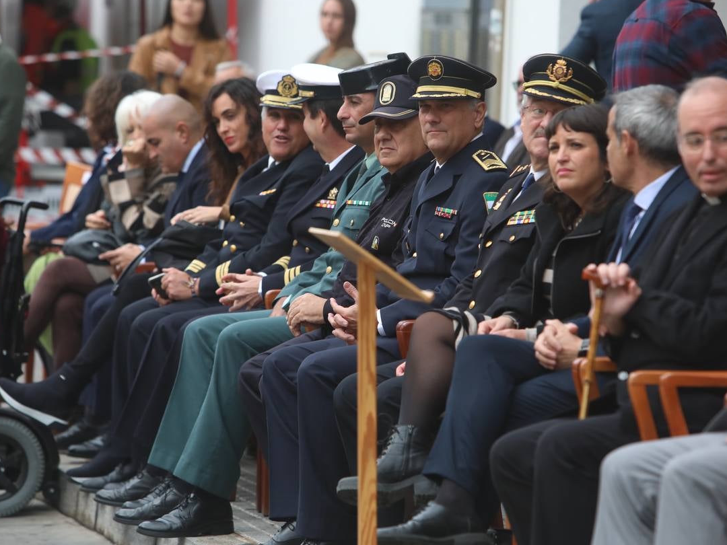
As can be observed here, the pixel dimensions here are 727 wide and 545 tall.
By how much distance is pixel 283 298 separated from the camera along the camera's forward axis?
12.3 metres

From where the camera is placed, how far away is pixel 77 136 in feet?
101

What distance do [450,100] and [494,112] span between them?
8.93 m

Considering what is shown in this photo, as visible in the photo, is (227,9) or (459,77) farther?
(227,9)

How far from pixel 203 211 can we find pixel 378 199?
111 inches

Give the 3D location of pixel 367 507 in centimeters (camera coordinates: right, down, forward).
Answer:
(1, 62, 798)

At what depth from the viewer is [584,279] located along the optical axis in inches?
360

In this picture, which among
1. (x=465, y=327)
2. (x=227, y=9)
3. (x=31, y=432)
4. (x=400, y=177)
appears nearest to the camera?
(x=465, y=327)

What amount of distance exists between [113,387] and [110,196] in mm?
2528

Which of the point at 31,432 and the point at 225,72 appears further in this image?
the point at 225,72

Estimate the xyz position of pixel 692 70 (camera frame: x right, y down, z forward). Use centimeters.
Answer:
(113, -70, 1048)

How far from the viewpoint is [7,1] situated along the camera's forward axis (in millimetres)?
34926

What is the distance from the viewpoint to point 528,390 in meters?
8.87

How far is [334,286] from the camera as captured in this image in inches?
456

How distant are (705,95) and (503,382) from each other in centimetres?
126

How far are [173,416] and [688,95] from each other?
4.51m

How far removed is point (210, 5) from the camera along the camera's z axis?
71.4 ft

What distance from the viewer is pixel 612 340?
330 inches

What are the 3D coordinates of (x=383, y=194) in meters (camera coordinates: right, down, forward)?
(0.08, -0.30, 11.80)

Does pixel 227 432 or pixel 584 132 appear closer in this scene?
pixel 584 132

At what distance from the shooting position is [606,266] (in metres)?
8.20

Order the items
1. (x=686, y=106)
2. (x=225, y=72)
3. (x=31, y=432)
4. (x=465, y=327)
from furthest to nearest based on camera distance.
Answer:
(x=225, y=72)
(x=31, y=432)
(x=465, y=327)
(x=686, y=106)

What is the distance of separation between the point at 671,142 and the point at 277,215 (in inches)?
183
